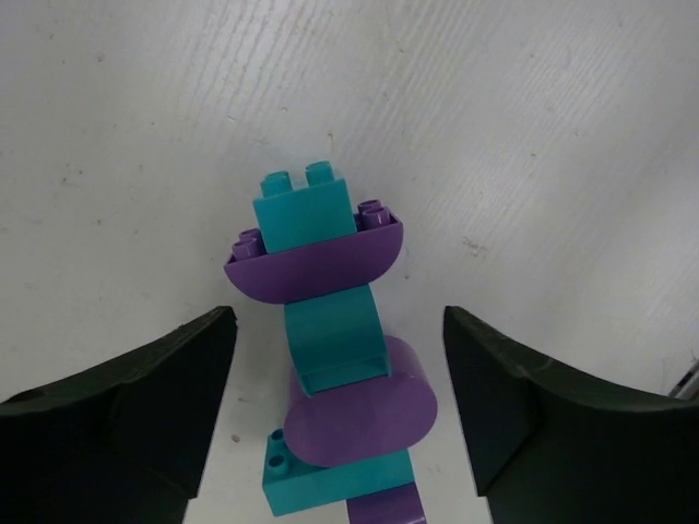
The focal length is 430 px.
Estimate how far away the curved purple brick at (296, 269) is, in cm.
14.8
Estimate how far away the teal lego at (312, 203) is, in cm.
13.9
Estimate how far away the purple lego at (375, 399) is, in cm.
16.6
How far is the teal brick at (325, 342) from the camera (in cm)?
15.0
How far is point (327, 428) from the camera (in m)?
0.167
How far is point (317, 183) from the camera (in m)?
0.144
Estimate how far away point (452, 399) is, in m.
0.227
